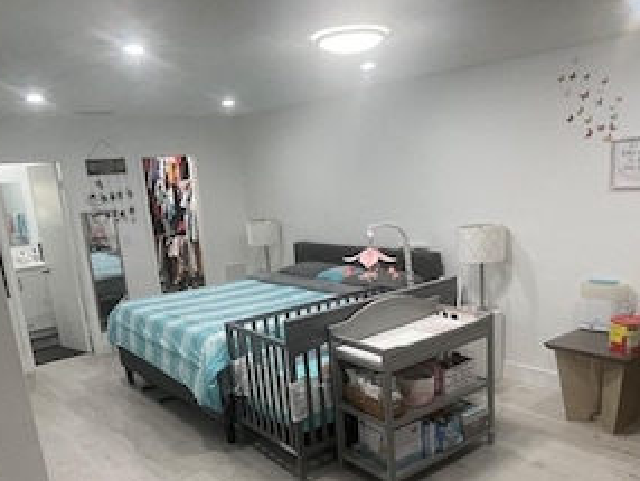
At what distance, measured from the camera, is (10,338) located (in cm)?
206

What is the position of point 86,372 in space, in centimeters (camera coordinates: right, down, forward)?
(-226, 133, 544)

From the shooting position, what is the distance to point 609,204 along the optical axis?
3.70 metres

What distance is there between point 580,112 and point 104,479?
382cm

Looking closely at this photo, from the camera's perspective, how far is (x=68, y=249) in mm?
6070

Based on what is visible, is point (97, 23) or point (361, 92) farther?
point (361, 92)

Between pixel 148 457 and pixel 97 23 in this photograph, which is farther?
pixel 148 457

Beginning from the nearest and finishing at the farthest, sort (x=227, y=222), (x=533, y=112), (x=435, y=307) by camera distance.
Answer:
(x=435, y=307) → (x=533, y=112) → (x=227, y=222)

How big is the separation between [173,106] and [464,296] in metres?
3.27

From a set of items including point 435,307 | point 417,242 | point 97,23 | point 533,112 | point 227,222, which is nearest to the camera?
point 97,23

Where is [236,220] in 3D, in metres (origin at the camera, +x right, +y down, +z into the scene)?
(-1.01, -0.17, 7.13)

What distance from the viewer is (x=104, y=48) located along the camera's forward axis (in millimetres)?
3167

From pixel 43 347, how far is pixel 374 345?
5.02 metres

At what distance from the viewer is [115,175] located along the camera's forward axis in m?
6.28

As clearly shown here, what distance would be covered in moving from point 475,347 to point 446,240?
1.09 meters

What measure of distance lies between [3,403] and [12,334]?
10.5 inches

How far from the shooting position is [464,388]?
3.20 metres

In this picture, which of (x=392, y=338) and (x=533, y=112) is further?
(x=533, y=112)

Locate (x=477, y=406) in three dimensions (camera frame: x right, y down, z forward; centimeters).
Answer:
(109, 115, 368)

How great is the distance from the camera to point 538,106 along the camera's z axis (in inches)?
159

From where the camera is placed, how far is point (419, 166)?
4921 millimetres

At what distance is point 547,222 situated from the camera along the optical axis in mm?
4057

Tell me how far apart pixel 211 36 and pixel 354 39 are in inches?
28.3
